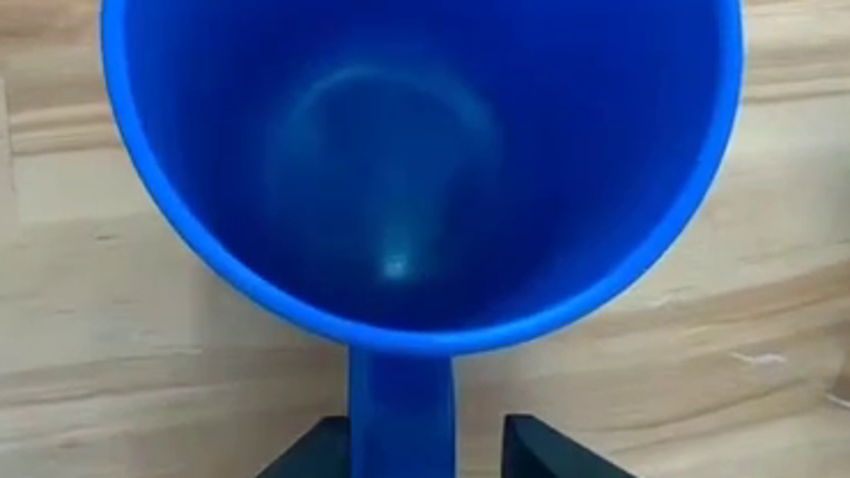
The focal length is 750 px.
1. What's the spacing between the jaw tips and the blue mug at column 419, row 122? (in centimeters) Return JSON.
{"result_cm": 9}
